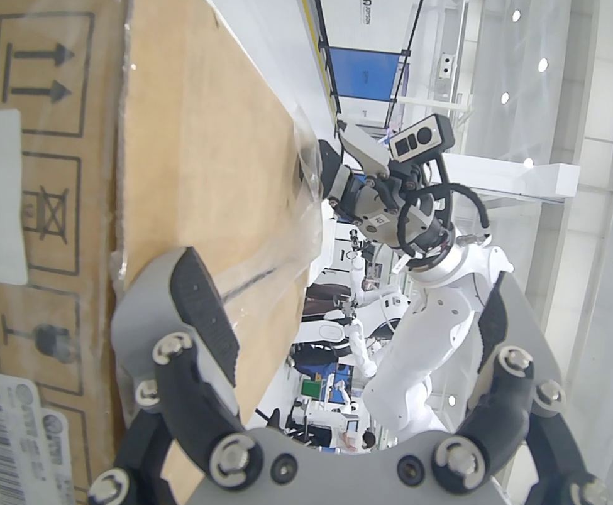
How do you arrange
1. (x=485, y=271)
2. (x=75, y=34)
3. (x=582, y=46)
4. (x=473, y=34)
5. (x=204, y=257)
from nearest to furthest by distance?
(x=75, y=34)
(x=204, y=257)
(x=485, y=271)
(x=582, y=46)
(x=473, y=34)

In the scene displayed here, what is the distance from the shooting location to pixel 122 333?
0.09 m

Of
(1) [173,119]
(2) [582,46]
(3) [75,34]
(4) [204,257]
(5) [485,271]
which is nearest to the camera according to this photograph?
(3) [75,34]

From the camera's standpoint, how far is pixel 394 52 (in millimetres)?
3427

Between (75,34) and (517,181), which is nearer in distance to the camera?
(75,34)

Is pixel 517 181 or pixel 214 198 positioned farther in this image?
pixel 517 181

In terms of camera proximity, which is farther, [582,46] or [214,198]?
[582,46]

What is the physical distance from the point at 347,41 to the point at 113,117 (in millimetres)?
4189

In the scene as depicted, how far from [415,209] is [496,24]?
7.28 meters

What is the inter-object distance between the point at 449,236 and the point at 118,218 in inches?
10.75

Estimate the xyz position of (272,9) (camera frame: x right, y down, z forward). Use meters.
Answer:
(-0.256, -1.761, 2.181)

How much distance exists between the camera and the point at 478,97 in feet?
17.68

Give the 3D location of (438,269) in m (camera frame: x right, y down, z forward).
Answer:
(0.138, 0.018, 0.301)

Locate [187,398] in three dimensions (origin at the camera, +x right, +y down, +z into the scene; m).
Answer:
(-0.028, 0.034, 0.072)

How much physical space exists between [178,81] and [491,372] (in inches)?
5.16

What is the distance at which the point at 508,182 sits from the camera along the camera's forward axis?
4925 millimetres

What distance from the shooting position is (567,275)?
4.18 meters

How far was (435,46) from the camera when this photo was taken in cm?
532.6

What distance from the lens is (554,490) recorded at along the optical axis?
0.06m

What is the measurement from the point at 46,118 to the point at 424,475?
0.419ft

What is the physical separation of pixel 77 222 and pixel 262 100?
0.12 meters

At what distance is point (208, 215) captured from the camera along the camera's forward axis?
13.2cm

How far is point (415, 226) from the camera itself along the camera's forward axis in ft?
0.86
